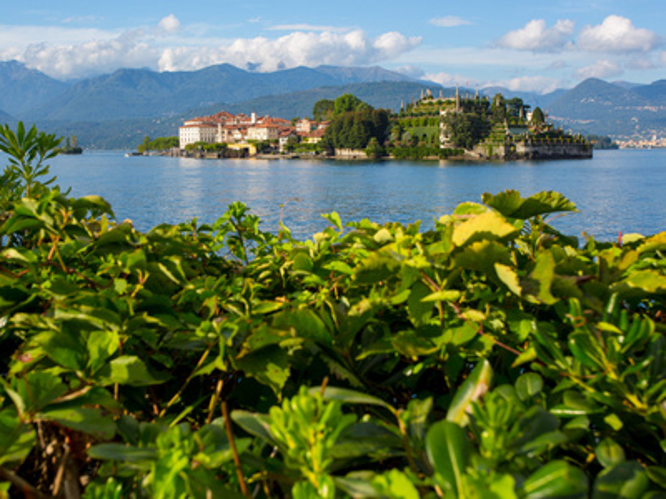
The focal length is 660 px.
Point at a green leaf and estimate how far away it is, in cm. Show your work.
Pixel: (528, 205)
Endpoints: (482, 202), (576, 208)
Span in the image = sqrt((576 - 482)**2 + (208 - 202)**2) = 94 px
Actual span ~ 9.0 cm
Distance from the camera = focal length * actual span / span in the image = 660 * 9.0 / 94 = 63.2 cm
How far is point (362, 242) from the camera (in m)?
0.629
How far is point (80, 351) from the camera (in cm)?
62.1
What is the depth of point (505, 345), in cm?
62.3
